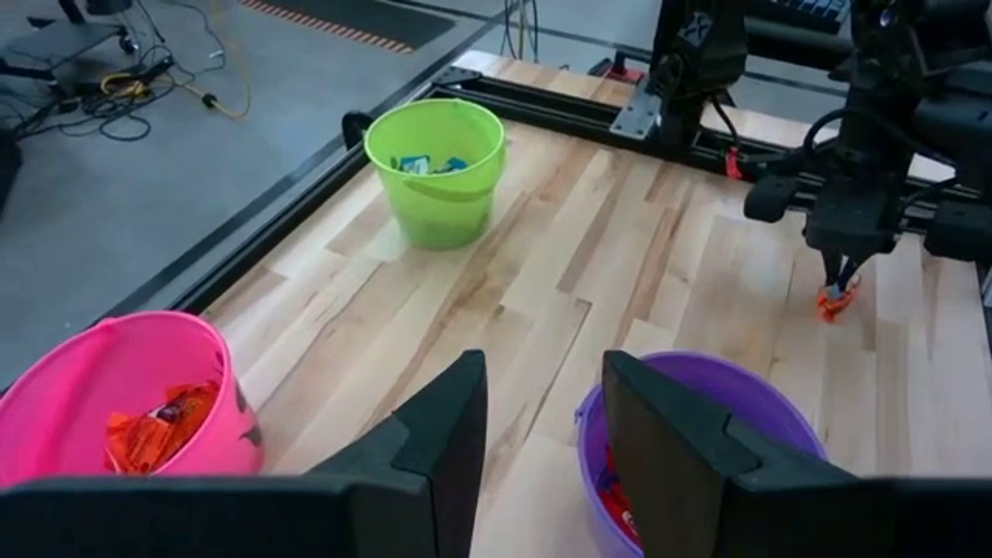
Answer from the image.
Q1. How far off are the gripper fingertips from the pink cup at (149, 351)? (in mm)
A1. 394

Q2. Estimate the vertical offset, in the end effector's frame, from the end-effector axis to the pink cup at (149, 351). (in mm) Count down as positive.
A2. 125

